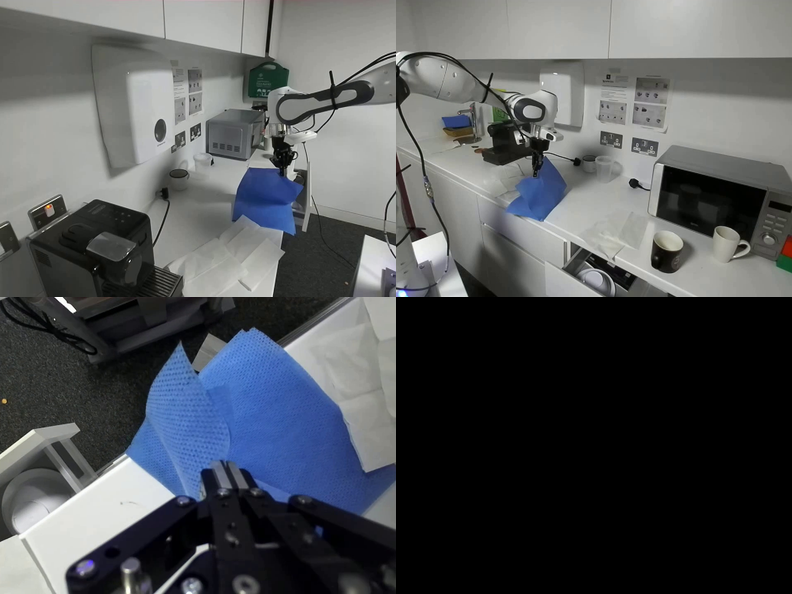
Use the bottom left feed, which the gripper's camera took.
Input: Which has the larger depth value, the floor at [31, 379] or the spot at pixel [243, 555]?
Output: The floor at [31, 379], it's more distant.
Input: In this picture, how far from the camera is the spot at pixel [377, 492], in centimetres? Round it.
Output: 34 cm, roughly.
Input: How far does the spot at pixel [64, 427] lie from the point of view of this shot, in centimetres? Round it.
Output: 47 cm from the camera.
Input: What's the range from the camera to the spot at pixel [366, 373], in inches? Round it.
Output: It's 13 in away.
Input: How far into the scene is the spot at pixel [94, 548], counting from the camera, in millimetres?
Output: About 336 mm.
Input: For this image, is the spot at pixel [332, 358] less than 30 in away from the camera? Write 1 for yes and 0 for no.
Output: 1
